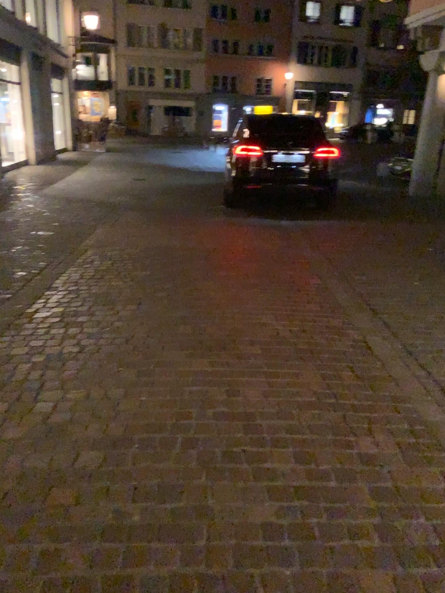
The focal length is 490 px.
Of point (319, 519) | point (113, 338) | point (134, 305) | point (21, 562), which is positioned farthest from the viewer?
point (134, 305)

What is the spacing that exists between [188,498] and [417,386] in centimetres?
162

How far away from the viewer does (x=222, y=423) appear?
240 cm

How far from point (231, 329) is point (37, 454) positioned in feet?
5.47

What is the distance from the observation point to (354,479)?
2051 mm

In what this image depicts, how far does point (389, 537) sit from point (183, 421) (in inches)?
41.3

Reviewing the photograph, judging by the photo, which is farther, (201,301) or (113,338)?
(201,301)

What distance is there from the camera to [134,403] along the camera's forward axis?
2.56 meters

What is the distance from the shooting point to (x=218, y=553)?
1.67 meters

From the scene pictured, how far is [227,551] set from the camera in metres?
1.68

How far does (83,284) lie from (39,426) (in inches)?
86.3

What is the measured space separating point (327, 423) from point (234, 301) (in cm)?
176

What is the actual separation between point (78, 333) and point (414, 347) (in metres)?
2.33

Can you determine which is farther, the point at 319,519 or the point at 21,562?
the point at 319,519

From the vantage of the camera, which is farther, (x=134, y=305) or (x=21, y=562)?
(x=134, y=305)

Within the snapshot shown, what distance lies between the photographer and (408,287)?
461 centimetres

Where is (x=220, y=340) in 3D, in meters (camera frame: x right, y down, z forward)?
(-0.01, 0.34, 3.31)

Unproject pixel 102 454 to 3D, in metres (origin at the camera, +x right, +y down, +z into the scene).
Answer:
(-0.53, 0.72, 2.16)

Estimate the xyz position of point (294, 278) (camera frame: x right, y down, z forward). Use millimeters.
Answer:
(699, -115, 4711)

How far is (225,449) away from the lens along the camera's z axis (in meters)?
2.21

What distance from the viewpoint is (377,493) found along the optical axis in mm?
1981

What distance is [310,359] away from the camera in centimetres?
312

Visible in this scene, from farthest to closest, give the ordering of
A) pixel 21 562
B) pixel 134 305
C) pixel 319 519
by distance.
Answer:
pixel 134 305, pixel 319 519, pixel 21 562
